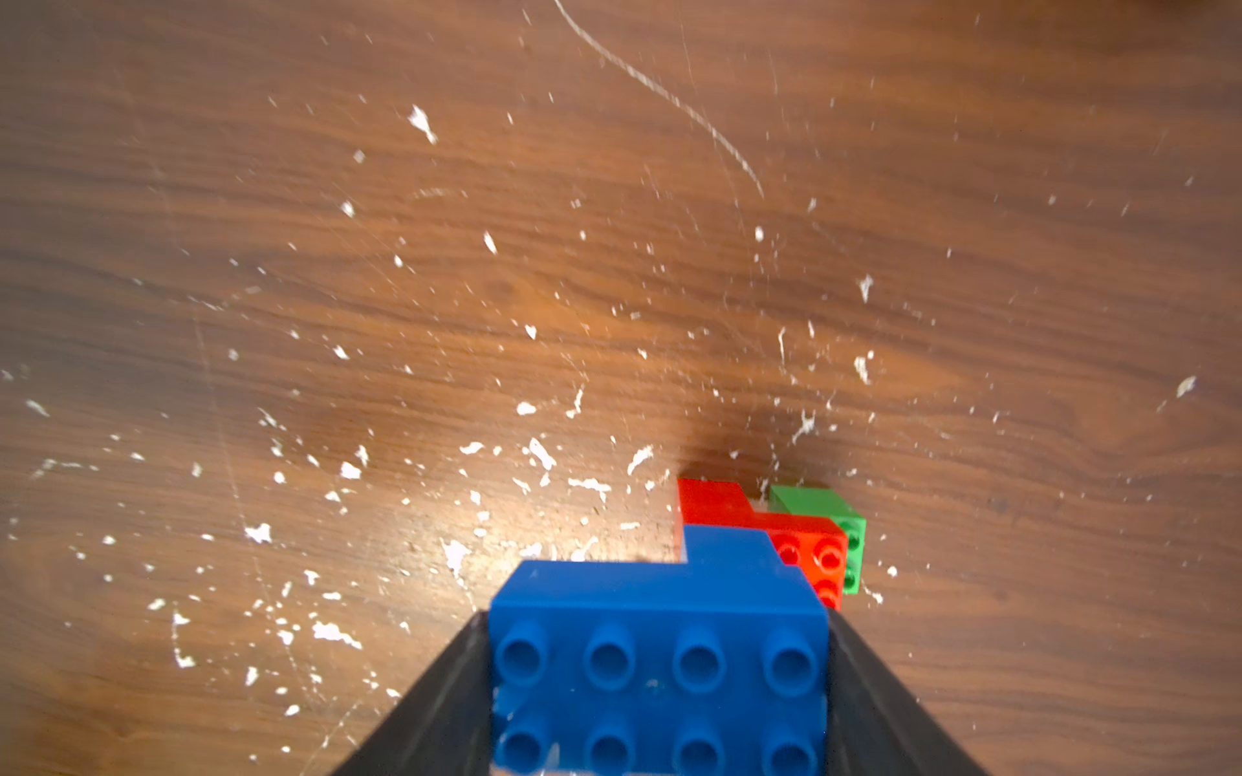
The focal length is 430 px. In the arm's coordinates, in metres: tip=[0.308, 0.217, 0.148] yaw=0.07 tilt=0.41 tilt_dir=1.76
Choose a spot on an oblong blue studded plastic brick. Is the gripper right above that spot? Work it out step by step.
Oblong blue studded plastic brick: pixel (610, 648)
Spot straight below the gripper: (645, 639)
Offset right in the image ≈ -0.005 m
Offset up in the image ≈ 0.008 m (measured parallel to the ground, though from here the point appears below the landing spot)
Image right, in the arm's axes = (cos(yaw), sin(yaw)) = (cos(0.07), sin(0.07)) = (0.998, 0.070)
Image up, in the arm's axes = (-sin(yaw), cos(yaw)) = (-0.070, 0.998)
Move = offset right · image right + offset up · image up = -0.005 · (0.998, 0.070) + 0.008 · (-0.070, 0.998) = (-0.006, 0.008) m
New position = tip + move = (0.308, 0.217) + (-0.006, 0.008) = (0.302, 0.225) m
Distance to move = √((-0.006)² + 0.008²) = 0.010 m
Lined up (within 0.02 m)? 0.010 < 0.02, so yes
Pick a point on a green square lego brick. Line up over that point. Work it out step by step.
Green square lego brick: pixel (812, 502)
Spot straight below the gripper: (645, 639)
Offset right in the image ≈ 0.074 m
Offset up in the image ≈ -0.004 m
Image right, in the arm's axes = (cos(yaw), sin(yaw)) = (cos(0.07), sin(0.07)) = (0.998, 0.070)
Image up, in the arm's axes = (-sin(yaw), cos(yaw)) = (-0.070, 0.998)
Move = offset right · image right + offset up · image up = 0.074 · (0.998, 0.070) + (-0.004) · (-0.070, 0.998) = (0.074, 0.001) m
New position = tip + move = (0.308, 0.217) + (0.074, 0.001) = (0.382, 0.218) m
Distance to move = √(0.074² + 0.001²) = 0.074 m
Lined up to begin with (within 0.02 m)? 0.074 ≥ 0.02, so no
